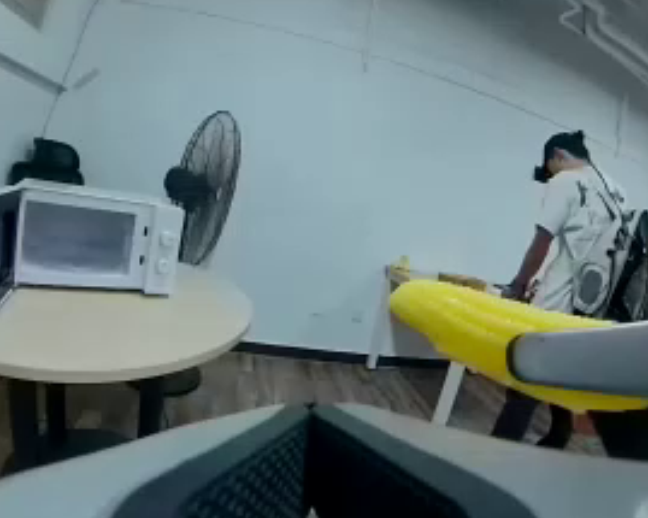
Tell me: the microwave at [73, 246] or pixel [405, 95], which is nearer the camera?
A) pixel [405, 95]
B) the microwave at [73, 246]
B
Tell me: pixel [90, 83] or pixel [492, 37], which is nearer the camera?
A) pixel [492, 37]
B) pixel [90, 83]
B
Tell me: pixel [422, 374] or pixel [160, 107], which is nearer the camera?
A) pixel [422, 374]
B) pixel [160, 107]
B
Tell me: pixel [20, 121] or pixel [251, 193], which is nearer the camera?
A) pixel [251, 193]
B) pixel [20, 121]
B
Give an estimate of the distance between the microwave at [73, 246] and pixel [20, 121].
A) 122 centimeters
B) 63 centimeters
A
